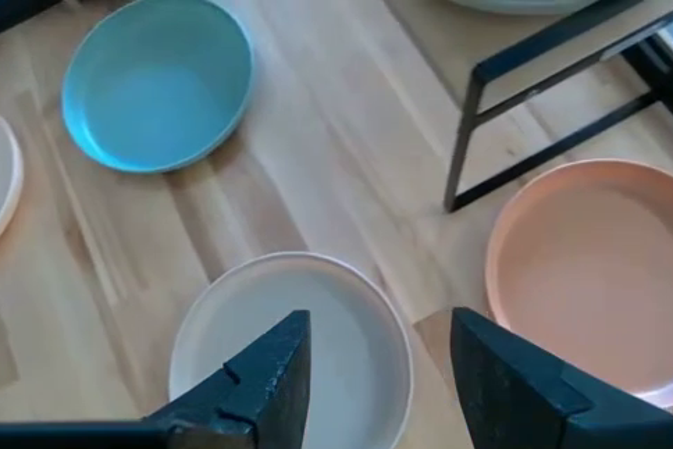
To put the salmon plate near (623, 278) at the image centre by turning the camera, should the camera turn left or right?
A. left
B. right
Answer: B.
Suppose a half-photo thumbnail must exclude the salmon plate near (623, 278). Which half, right or left, should it show?
A. right
B. left
Answer: B.
